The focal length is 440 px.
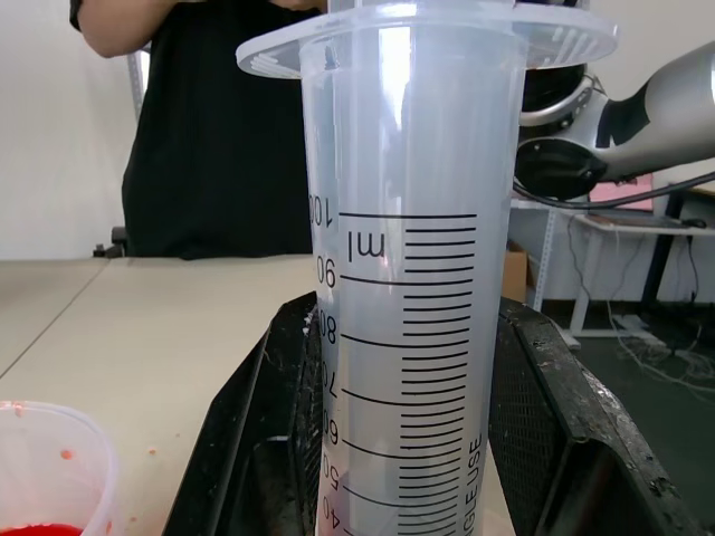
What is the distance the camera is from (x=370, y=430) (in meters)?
0.078

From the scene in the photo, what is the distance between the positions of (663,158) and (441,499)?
0.312 metres

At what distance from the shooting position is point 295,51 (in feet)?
0.246

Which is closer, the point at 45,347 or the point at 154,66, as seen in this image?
the point at 45,347

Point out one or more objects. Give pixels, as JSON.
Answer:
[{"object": "black shirt", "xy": [217, 123]}]

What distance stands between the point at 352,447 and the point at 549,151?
0.307 m

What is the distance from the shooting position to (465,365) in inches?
2.98

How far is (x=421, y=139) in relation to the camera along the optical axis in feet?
0.216

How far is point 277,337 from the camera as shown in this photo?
2.98 inches

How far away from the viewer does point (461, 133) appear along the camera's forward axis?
0.066m

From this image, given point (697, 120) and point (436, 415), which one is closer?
point (436, 415)

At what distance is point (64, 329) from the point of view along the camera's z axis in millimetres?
429

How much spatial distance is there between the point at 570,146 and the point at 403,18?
303mm

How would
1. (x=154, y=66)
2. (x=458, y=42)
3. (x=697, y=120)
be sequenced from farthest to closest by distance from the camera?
(x=154, y=66) > (x=697, y=120) > (x=458, y=42)

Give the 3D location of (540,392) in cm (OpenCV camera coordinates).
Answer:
(2.6, 1.7, 6.3)

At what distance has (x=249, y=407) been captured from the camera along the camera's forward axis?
6.3 cm

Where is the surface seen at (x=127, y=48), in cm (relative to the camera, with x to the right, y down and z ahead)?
(-32.1, -31.3, 60.3)
